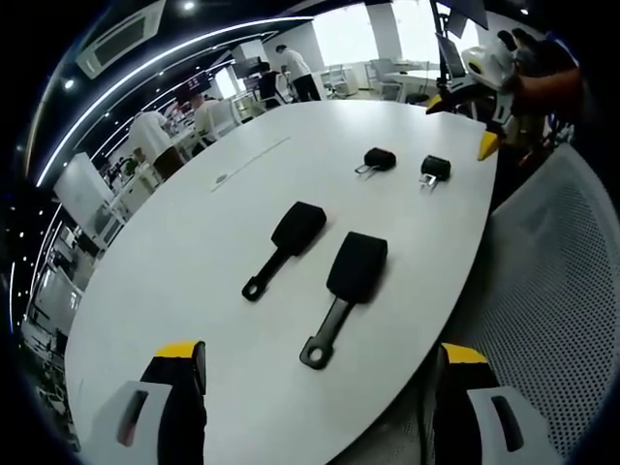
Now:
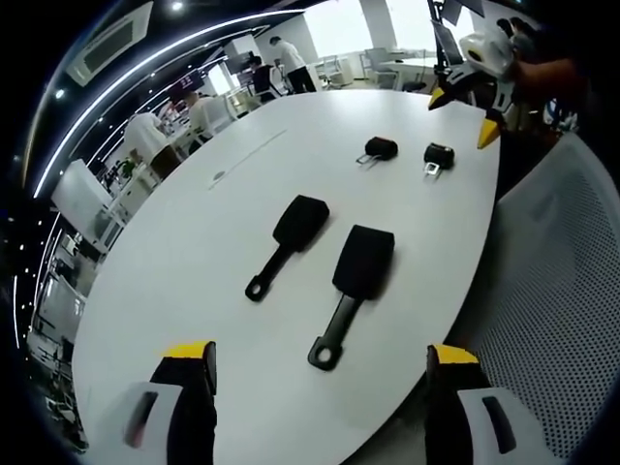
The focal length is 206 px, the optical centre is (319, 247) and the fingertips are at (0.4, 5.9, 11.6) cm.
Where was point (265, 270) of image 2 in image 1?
[263, 272]
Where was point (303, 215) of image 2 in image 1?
[301, 221]
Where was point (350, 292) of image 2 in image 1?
[343, 295]
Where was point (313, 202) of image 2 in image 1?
[311, 209]
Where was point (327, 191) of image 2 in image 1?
[327, 197]
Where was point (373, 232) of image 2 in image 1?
[367, 239]
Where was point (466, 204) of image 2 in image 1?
[460, 215]
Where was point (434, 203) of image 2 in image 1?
[429, 213]
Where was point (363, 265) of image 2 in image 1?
[356, 269]
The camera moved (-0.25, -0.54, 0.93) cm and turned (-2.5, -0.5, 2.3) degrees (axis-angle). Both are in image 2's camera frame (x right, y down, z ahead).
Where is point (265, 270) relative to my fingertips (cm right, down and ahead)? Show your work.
Match in image 1: (263, 272)
Lens distortion: small
With the camera's turn undone = (263, 272) rotated by (2.5, 0.5, -2.3) degrees = (266, 265)
Shift in y = 265 − 270 = -5 px, too small to triangulate
Depth by eye ≈ 25.4 cm
Right of the camera ≈ -6.9 cm
Down from the camera ≈ 3.0 cm
From the fingertips = (right, down, depth) − fingertips = (-6.9, 3.0, 25.4) − (0.4, 5.9, 11.6) = (-7.3, -2.9, 13.8) cm
Between the fingers? no
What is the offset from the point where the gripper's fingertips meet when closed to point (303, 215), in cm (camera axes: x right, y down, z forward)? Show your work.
Match in image 1: (301, 221)
Lens distortion: small
With the camera's turn undone = (301, 221) rotated by (2.5, 0.5, -2.3) degrees = (301, 213)
Shift in x = 301 − 303 = -2 px, too small to triangulate
Depth by eye ≈ 25.9 cm
Right of the camera = (x − centre x) × depth / focal length = (303 − 319) × 25.9 / 206 = -2.0 cm
Down from the camera = (y − centre y) × depth / focal length = (215 − 247) × 25.9 / 206 = -4.0 cm
From the fingertips = (right, down, depth) − fingertips = (-2.0, -4.0, 25.9) − (0.4, 5.9, 11.6) = (-2.4, -9.9, 14.3) cm
Between the fingers? no
